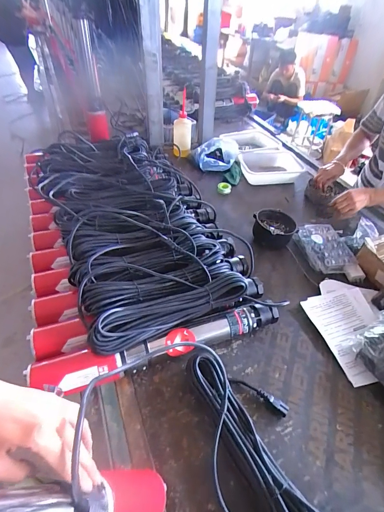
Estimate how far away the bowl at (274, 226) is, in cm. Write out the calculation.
Endpoints: (252, 229), (296, 229)
Real size ≈ 14.0 cm
Size in the image = 296 − 252 = 44 px
Focal length ≈ 290 px
Depth = focal length × real size / size in the image = 290 × 14.0 / 44 = 92.3 cm
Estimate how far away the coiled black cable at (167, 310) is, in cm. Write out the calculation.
Endpoints: (88, 341), (245, 279)
Real size ≈ 35.4 cm
Size in the image = √((245 − 88)² + (341 − 279)²) = 169 px
Depth = focal length × real size / size in the image = 290 × 35.4 / 169 = 60.7 cm
